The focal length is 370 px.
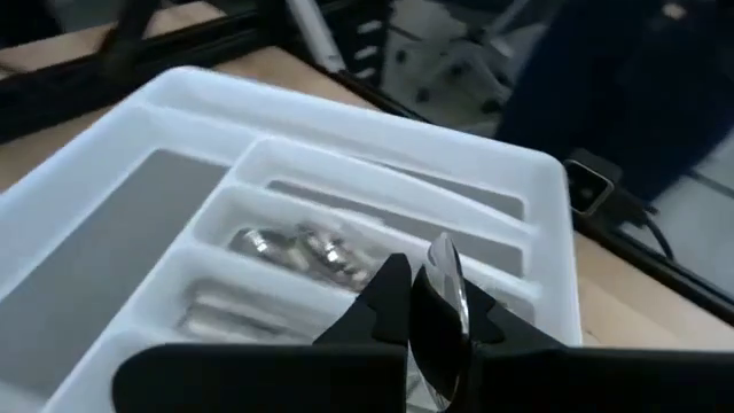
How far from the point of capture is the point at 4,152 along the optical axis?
345 mm

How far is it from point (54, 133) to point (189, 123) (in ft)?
0.500

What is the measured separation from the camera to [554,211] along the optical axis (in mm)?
304

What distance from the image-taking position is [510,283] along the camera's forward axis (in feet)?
0.920

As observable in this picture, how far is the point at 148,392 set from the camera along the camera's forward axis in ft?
0.118

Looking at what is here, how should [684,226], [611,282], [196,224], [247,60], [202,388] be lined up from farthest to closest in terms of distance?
1. [684,226]
2. [247,60]
3. [611,282]
4. [196,224]
5. [202,388]

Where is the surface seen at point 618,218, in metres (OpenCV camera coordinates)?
(0.224, 0.007, 0.332)

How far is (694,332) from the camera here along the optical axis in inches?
11.58

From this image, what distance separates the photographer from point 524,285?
28.2 centimetres

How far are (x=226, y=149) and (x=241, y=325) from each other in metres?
0.170

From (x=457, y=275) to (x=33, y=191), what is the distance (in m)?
0.322

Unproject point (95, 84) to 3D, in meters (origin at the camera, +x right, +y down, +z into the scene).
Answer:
(-0.291, -0.134, 0.389)

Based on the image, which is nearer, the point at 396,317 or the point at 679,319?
the point at 396,317

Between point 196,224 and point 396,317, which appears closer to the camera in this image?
point 396,317

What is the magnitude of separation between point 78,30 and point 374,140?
462mm

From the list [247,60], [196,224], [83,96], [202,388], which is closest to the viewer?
[202,388]

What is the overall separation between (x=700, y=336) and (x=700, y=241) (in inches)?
64.41

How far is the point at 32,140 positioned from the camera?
358 millimetres

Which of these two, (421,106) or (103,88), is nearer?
(103,88)

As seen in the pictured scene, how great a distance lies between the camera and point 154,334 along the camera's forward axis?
0.692 feet

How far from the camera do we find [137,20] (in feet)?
1.269

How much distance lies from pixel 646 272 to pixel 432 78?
188.4 cm

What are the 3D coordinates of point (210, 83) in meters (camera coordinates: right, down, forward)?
(-0.161, -0.129, 0.373)
